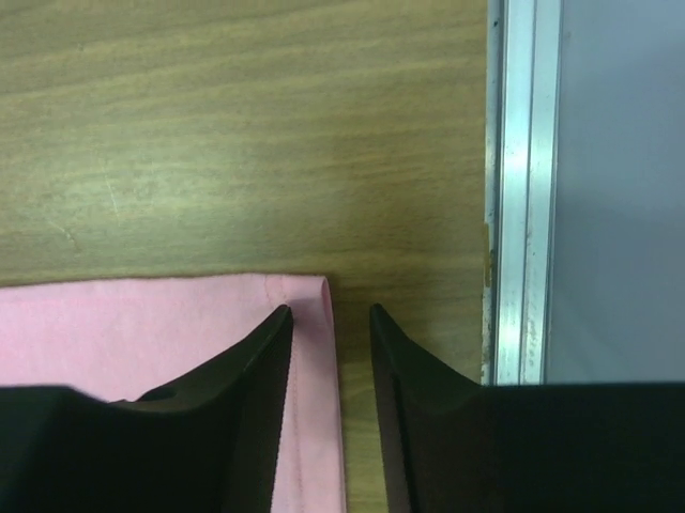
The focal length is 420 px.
[request] Has pixel x=228, y=44 got more than 31 cm of space between it and the camera? Format: JSON
[reply] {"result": false}
[request] Of pixel x=90, y=450 and pixel x=198, y=152, which has the smaller depth? Format: JSON
[reply] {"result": "pixel x=90, y=450"}
[request] Is pixel x=185, y=136 at less than 20 cm from the camera? Format: JSON
[reply] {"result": true}
